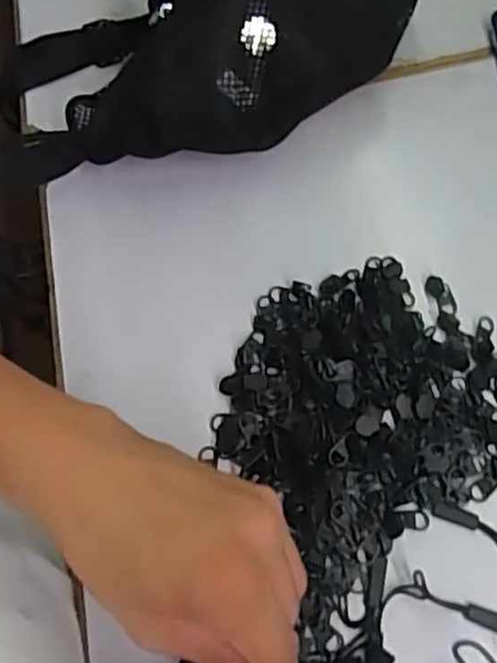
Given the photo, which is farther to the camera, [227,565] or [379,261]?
[379,261]

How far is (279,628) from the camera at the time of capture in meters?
0.269

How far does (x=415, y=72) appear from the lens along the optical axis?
0.464 meters

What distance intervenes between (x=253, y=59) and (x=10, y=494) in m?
0.260

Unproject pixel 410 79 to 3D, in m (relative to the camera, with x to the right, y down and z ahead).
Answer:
(0.115, -0.179, 0.462)

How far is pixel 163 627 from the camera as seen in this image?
27.9 cm

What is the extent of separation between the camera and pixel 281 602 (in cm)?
27.1

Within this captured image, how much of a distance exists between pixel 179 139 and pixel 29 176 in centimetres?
9.4

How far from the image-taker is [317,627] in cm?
35.8

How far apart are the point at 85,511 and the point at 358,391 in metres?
0.164

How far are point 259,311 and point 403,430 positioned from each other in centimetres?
10.8

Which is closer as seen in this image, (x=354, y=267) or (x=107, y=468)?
(x=107, y=468)

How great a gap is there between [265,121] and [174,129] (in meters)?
0.054

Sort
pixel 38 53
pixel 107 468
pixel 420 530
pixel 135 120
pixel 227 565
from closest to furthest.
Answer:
pixel 227 565 < pixel 107 468 < pixel 420 530 < pixel 135 120 < pixel 38 53

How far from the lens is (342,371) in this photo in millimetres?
385

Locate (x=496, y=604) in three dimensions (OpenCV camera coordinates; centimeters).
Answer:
(12.5, 13.5, 35.5)

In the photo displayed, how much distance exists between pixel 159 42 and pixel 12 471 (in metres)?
0.262

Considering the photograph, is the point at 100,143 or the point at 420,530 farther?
the point at 100,143

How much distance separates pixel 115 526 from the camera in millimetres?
273

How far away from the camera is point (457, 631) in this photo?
1.164 feet

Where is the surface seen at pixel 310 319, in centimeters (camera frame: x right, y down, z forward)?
(3.7, -0.8, 40.4)

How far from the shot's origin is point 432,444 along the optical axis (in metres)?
0.375

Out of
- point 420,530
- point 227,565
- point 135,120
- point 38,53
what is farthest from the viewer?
point 38,53
